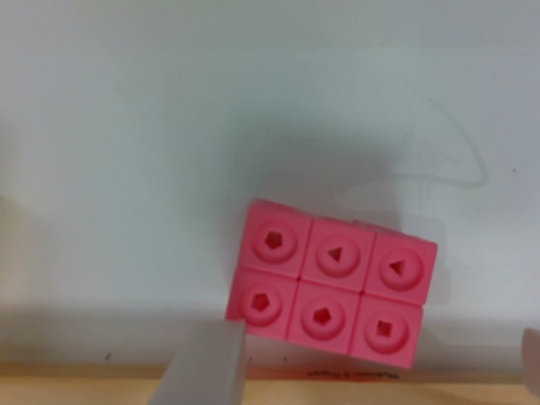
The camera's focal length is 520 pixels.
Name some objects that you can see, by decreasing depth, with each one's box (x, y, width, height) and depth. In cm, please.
- pink plastic cube: [349, 295, 75, 73], 16.3 cm
- pink plastic cube: [226, 268, 71, 71], 16.2 cm
- pink plastic cube: [238, 201, 74, 77], 16.2 cm
- pink plastic cube: [287, 280, 72, 74], 16.2 cm
- pink plastic cube: [364, 233, 73, 72], 16.1 cm
- pink plastic cube: [300, 219, 75, 73], 16.0 cm

